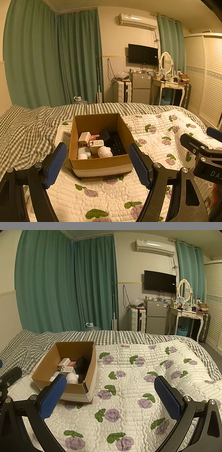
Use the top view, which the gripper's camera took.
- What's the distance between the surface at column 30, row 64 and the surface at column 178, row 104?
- 304.2 centimetres
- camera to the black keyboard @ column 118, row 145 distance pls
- 39.0 centimetres
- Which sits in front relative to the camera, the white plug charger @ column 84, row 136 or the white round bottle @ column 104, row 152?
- The white round bottle
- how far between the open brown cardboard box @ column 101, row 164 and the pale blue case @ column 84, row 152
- 12.6 centimetres
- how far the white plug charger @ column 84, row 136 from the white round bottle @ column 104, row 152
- 12.7 centimetres
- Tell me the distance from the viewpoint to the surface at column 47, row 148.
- 31.4 centimetres
